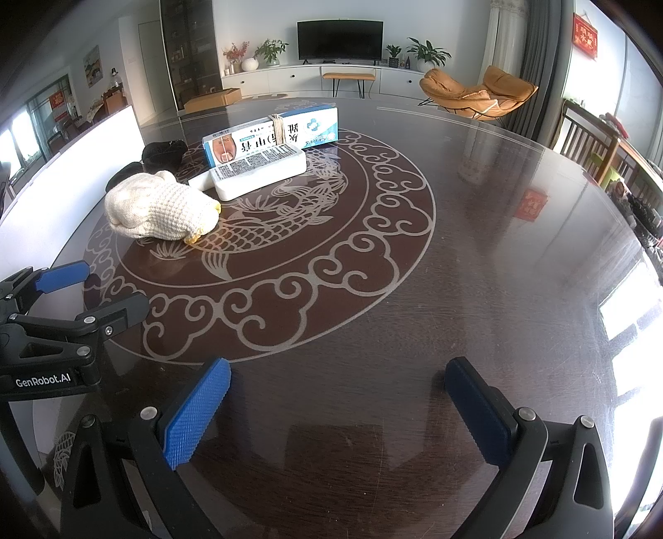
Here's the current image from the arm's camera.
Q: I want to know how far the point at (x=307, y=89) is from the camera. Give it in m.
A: approx. 2.181 meters
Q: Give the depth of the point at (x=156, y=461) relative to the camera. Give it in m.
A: approx. 0.044 meters
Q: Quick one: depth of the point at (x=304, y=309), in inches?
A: approx. 5.6 inches
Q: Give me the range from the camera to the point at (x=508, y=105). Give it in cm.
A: approx. 127.9 centimeters
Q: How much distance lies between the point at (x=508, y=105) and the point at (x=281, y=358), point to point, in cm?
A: approx. 234.1 centimeters
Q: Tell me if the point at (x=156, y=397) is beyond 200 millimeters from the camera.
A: no
